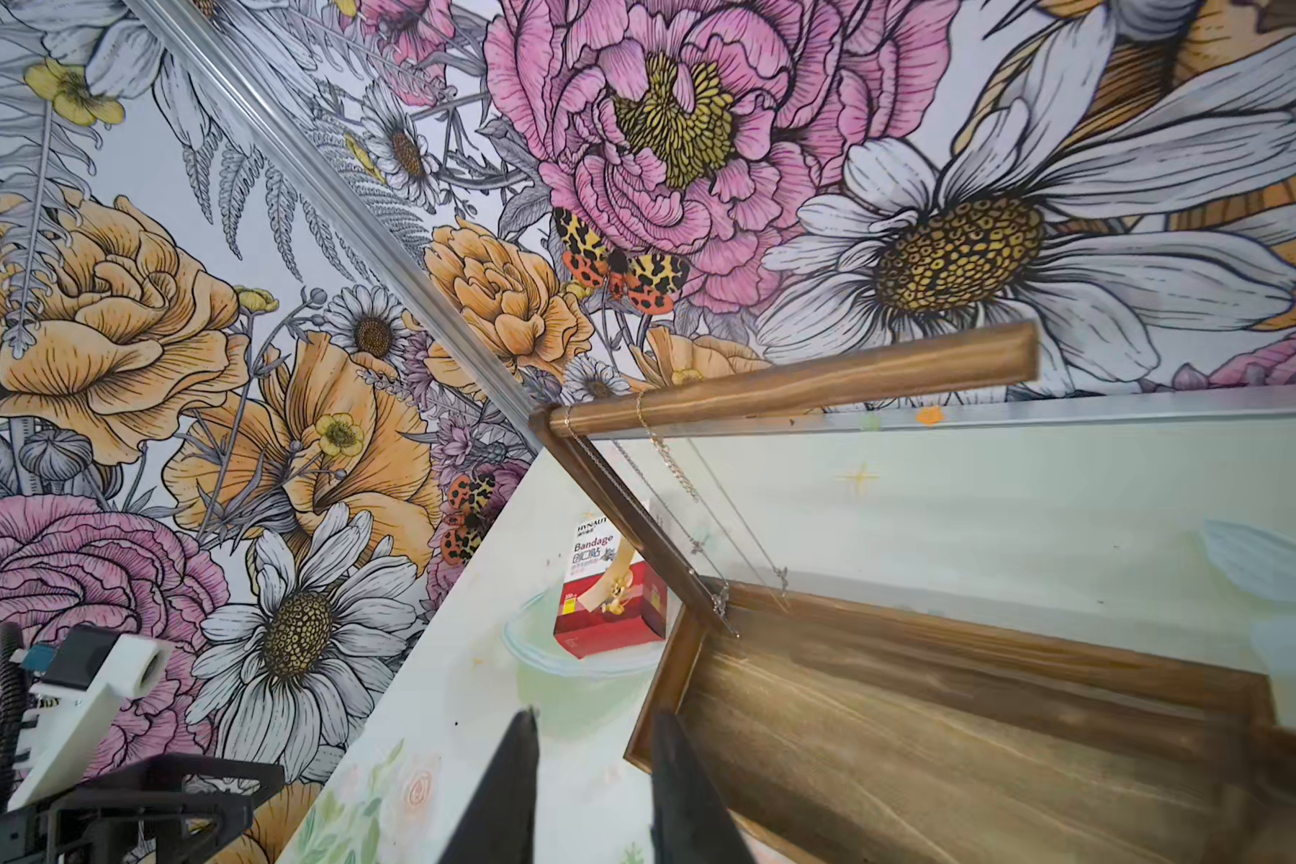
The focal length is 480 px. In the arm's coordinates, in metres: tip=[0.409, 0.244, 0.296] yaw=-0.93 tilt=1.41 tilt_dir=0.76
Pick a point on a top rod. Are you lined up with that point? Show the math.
Top rod: at (813, 384)
Spot straight below the gripper: below the image
Error right in the image ≈ 0.069 m
Error up in the image ≈ 0.112 m
Image right, in the arm's axes = (cos(yaw), sin(yaw)) = (cos(-0.93), sin(-0.93)) = (0.598, -0.802)
Image up, in the arm's axes = (-sin(yaw), cos(yaw)) = (0.802, 0.598)
Move = error right × image right + error up × image up = 0.069 × (0.598, -0.802) + 0.112 × (0.802, 0.598) = (0.131, 0.012) m
Goal = tip + move = (0.409, 0.244) + (0.131, 0.012) = (0.540, 0.256) m
Distance to move = √(0.131² + 0.012²) = 0.132 m
Lined up (within 0.02 m)? 0.132 ≥ 0.02, so no
